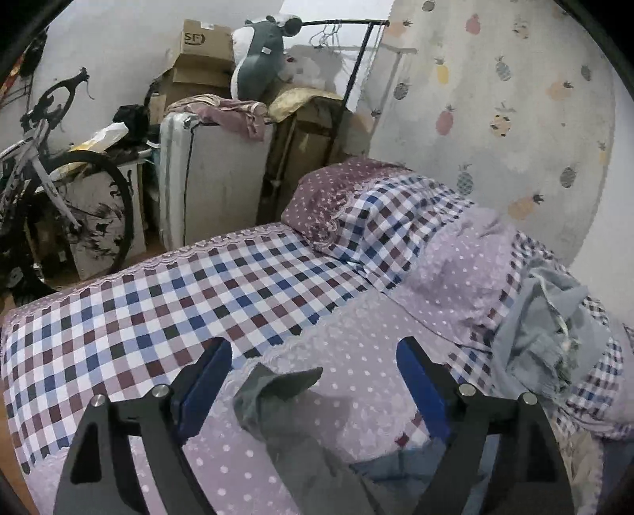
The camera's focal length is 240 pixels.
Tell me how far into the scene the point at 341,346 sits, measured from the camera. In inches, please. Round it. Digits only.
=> 16
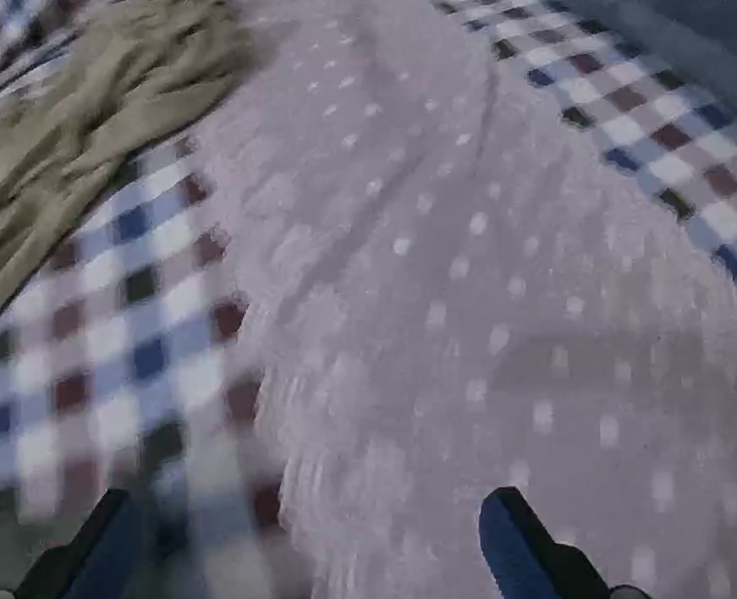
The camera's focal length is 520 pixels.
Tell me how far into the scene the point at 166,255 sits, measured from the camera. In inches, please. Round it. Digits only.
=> 11
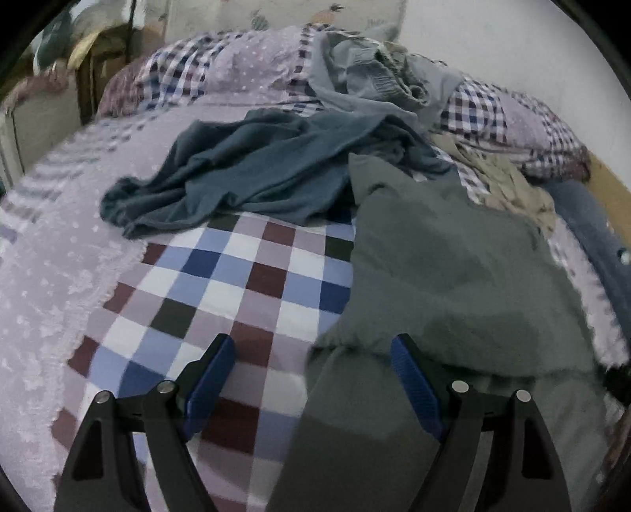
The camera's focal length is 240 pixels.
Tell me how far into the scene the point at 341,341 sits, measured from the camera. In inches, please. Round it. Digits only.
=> 5
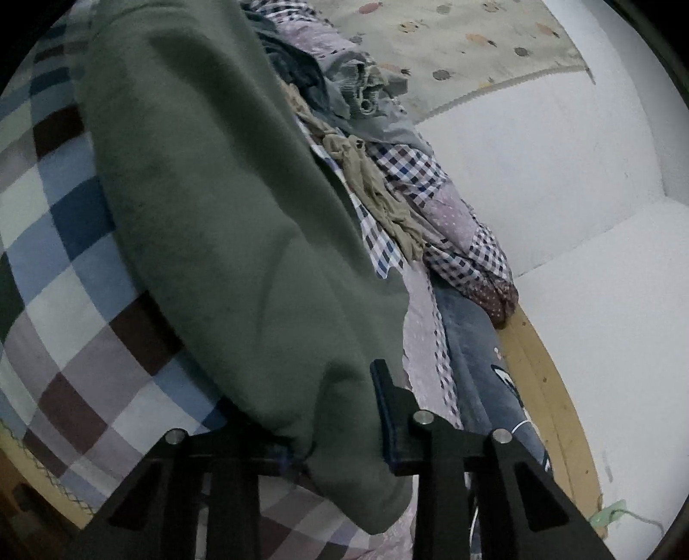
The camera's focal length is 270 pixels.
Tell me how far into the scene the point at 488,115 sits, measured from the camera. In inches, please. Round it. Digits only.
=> 38
